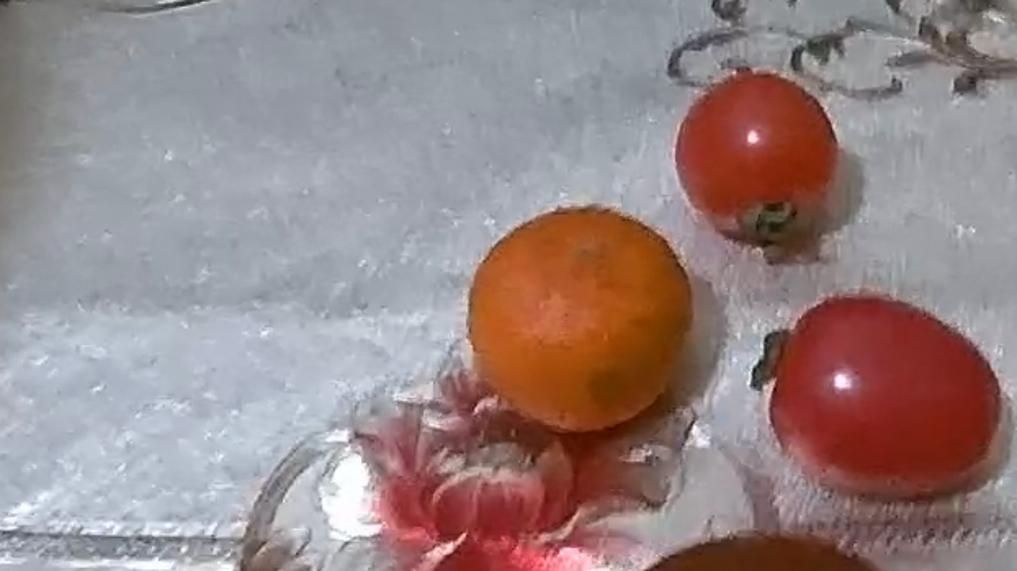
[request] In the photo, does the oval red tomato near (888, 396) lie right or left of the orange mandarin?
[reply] right
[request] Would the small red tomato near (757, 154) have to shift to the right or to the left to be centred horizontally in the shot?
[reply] left
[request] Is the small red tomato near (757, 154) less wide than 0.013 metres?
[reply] nope
